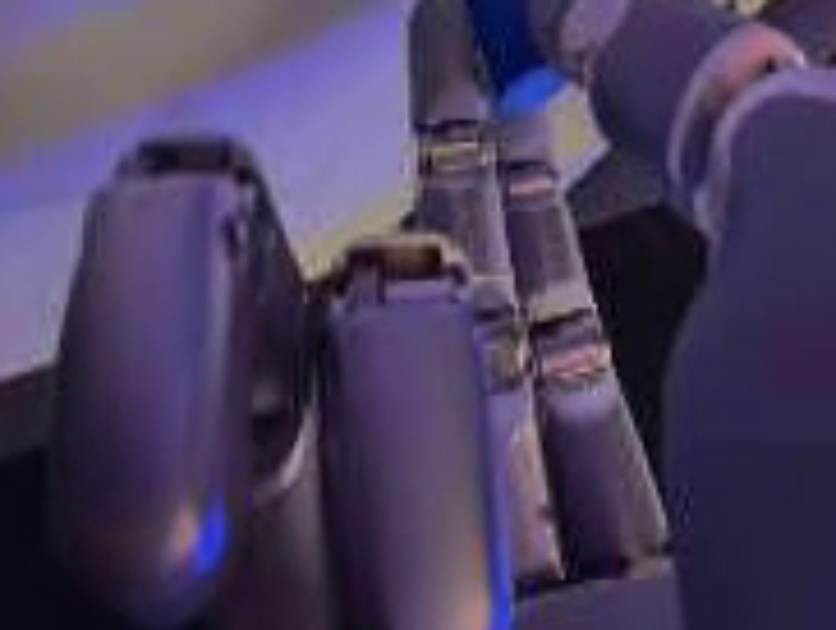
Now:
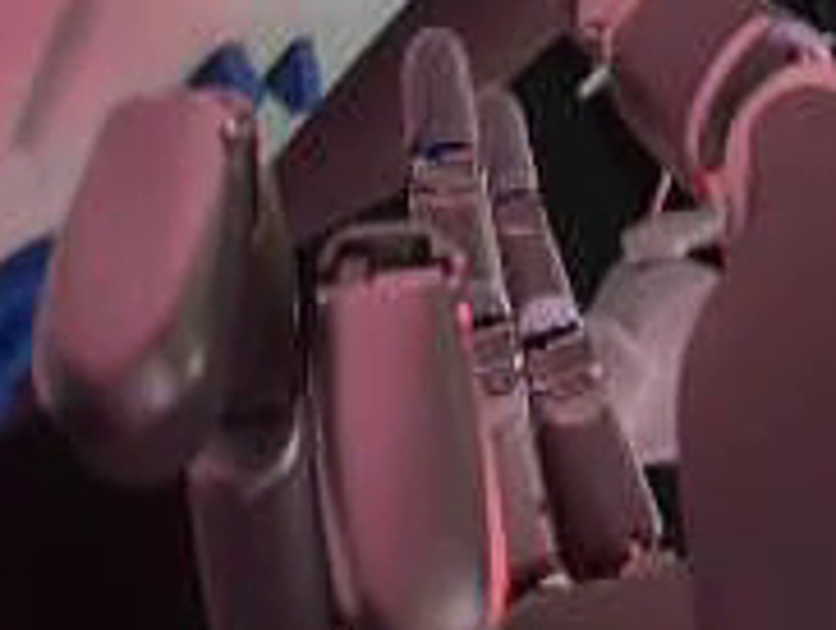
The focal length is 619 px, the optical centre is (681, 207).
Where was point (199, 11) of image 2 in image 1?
out of view
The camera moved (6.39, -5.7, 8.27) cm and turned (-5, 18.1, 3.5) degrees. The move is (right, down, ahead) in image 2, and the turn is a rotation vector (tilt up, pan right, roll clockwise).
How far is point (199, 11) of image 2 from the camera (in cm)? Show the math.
Match in image 1: out of view, so can't triangulate
Depth ≈ 13.9 cm
